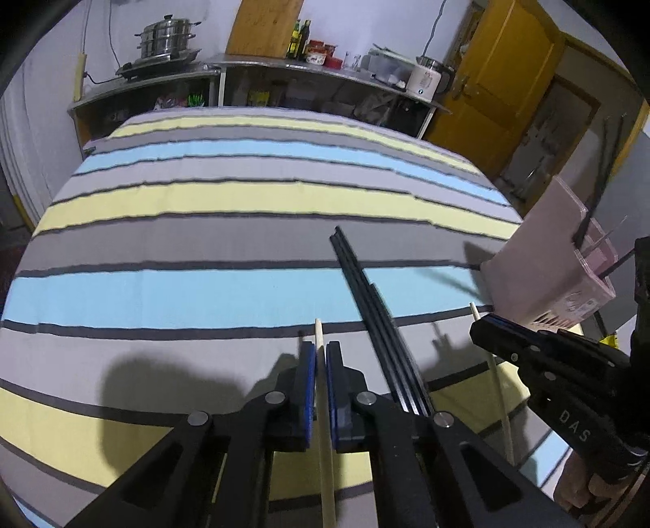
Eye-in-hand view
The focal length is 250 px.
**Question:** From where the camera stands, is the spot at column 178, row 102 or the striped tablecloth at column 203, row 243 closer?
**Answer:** striped tablecloth at column 203, row 243

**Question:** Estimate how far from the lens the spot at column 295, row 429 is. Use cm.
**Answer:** 6.9

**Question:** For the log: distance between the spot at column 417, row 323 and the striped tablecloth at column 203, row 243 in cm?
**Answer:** 17.1

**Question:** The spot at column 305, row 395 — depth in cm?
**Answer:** 8.1

